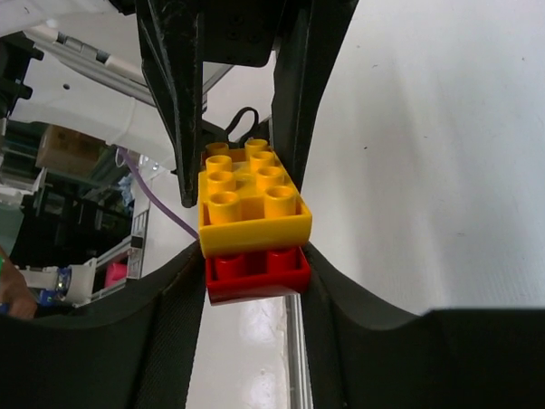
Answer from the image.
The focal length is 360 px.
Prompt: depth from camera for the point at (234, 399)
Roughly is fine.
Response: about 50 centimetres

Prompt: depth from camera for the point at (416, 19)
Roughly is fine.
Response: about 43 centimetres

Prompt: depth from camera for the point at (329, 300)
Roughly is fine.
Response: about 8 centimetres

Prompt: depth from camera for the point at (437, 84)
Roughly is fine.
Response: about 39 centimetres

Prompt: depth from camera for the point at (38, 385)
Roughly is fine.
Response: about 4 centimetres

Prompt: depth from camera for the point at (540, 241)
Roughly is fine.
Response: about 28 centimetres

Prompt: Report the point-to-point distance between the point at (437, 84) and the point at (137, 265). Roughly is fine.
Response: about 77 centimetres

